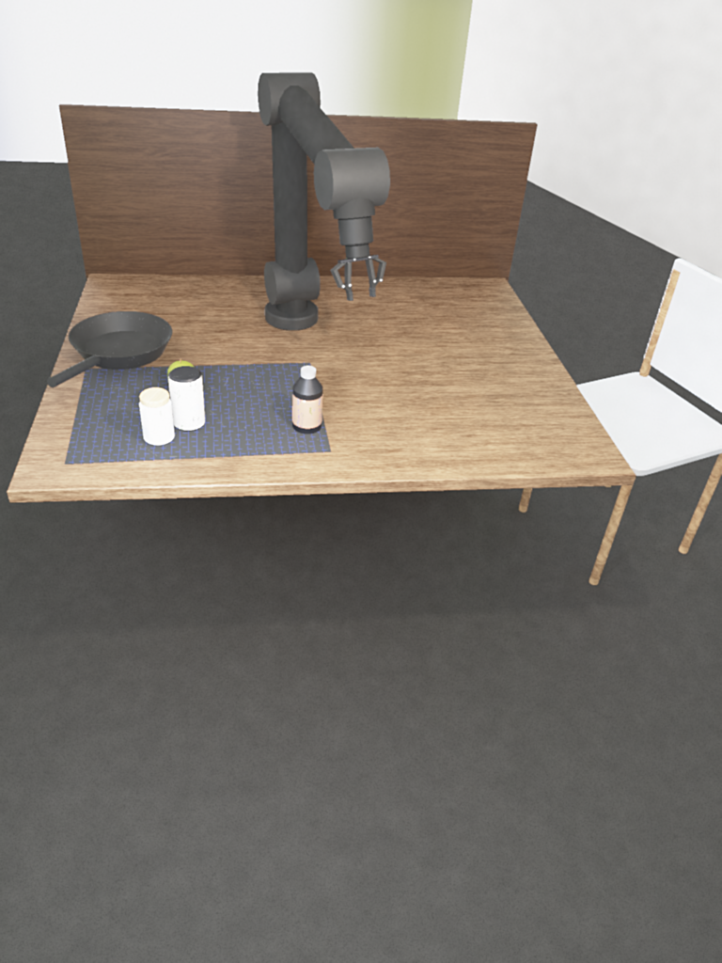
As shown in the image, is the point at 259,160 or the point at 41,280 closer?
the point at 259,160

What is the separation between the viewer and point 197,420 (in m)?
1.60

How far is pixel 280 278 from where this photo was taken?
1926 mm

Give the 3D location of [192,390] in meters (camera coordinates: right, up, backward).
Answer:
(-0.341, 0.183, -1.555)

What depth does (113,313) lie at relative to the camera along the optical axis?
6.307ft

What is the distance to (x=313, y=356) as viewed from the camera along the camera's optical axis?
190.1 centimetres

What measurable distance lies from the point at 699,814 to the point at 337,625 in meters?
1.02

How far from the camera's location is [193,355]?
73.47 inches

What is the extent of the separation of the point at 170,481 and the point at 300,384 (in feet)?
1.07

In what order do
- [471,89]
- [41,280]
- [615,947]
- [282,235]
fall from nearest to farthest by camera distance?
[615,947] < [282,235] < [41,280] < [471,89]

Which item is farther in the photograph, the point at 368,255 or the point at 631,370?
the point at 631,370

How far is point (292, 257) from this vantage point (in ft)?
6.29

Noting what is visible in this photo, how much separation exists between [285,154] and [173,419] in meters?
0.69

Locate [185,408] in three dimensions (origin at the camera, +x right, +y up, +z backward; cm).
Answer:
(-35.9, 14.9, -157.5)

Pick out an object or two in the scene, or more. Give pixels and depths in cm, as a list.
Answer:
- can (186, 398): 156.0 cm
- pan (116, 342): 188.4 cm

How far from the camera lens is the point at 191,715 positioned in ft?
6.34

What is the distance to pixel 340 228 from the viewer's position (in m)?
1.52

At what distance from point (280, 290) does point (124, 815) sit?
1.29m
